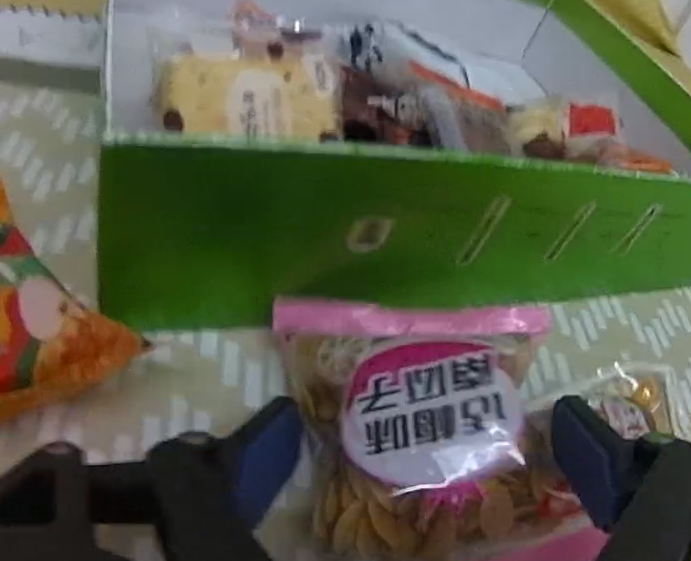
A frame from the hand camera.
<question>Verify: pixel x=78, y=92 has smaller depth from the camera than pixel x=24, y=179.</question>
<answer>Nope</answer>
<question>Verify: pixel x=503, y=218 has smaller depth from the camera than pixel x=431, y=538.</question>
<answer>Nope</answer>
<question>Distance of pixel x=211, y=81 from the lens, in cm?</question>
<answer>18.3 cm</answer>
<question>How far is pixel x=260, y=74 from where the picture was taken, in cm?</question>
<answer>19.0 cm</answer>
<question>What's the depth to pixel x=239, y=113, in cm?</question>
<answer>18.4 cm</answer>
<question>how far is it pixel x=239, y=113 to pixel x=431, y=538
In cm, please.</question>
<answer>13.1 cm</answer>
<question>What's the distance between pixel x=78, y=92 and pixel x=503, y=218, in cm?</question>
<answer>18.5 cm</answer>
